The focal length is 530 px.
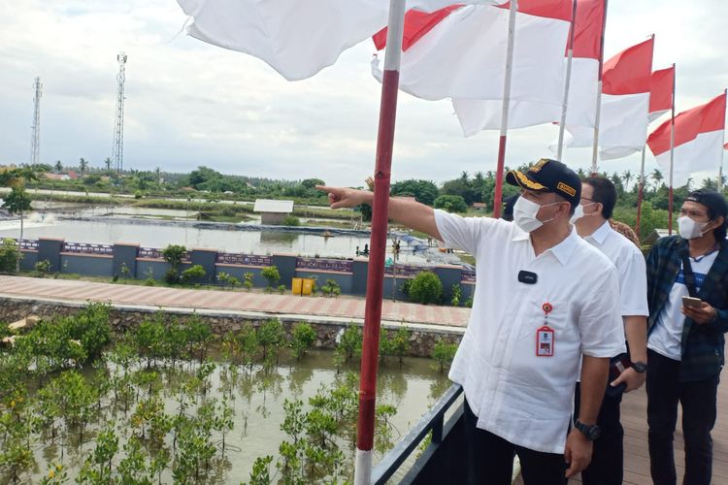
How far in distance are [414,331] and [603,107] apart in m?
4.42

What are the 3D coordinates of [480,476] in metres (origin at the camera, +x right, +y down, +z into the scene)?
(0.34, 0.68, 1.54)

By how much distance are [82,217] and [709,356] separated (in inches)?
1433

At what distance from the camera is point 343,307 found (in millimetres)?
9977

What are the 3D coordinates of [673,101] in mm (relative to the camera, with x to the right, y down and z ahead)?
(4241, -1938, 7246)

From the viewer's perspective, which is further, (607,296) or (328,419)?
(328,419)

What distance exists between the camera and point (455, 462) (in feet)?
6.93

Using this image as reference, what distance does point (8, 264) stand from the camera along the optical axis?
12.0m

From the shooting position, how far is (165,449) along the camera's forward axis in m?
5.15

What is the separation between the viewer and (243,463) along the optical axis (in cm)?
499

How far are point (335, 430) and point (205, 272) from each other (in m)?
8.12

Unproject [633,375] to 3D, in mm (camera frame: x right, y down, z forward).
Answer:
(921, 457, 1807)

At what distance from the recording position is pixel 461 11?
301cm

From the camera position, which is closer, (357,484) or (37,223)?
(357,484)

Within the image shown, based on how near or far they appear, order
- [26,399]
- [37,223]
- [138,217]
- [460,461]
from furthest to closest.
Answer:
[138,217] > [37,223] > [26,399] > [460,461]

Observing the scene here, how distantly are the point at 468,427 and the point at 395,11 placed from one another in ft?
4.01

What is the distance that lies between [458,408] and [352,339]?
18.4ft

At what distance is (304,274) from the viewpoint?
12.4 metres

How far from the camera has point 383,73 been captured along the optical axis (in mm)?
1398

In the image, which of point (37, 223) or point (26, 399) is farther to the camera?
point (37, 223)

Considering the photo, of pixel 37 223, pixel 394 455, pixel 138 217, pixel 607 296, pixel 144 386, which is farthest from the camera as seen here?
pixel 138 217

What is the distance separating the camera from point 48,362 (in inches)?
265

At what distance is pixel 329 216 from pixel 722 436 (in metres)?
42.2
